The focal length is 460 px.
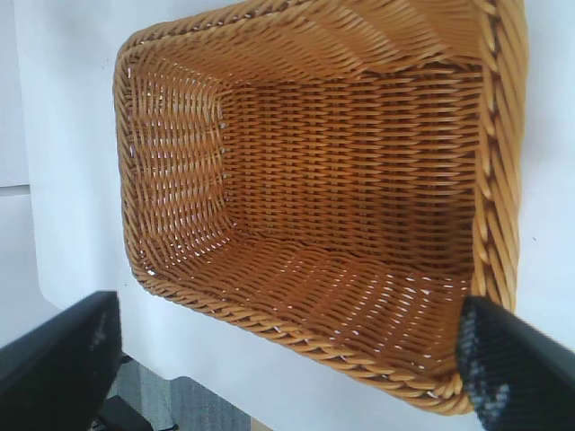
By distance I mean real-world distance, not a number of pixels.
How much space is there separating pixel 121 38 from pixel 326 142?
10.71 inches

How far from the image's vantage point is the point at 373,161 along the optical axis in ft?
0.94

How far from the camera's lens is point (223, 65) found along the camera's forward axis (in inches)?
12.48

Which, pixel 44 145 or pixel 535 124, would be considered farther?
pixel 44 145

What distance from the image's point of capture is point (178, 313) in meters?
0.48

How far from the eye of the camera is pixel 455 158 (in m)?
0.25

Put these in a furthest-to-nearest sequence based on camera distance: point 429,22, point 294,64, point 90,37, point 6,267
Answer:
point 6,267 → point 90,37 → point 294,64 → point 429,22

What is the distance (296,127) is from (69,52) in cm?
35.2

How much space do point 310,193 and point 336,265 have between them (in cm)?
5.7

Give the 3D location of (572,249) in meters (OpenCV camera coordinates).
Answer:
(0.144, 0.018, 0.232)

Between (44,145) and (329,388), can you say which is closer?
(329,388)

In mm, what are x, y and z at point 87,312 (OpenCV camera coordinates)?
(-45, 22, 101)

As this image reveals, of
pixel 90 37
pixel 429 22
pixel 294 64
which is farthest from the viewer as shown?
pixel 90 37

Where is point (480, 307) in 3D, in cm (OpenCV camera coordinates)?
(4.5, 2.2, 10.8)

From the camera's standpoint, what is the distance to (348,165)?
11.77 inches

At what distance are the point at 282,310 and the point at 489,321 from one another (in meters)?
0.17

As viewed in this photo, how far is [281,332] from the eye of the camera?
0.25 metres

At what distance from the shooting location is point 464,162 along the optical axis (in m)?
0.25

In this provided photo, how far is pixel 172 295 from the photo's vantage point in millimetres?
318

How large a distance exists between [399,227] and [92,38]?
0.40 meters

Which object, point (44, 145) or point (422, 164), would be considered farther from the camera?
point (44, 145)

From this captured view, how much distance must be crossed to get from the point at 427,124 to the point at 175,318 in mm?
340

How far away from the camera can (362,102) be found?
0.29 metres
